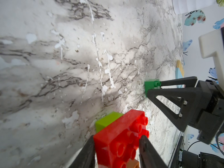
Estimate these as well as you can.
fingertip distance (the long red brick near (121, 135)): 2.2 cm
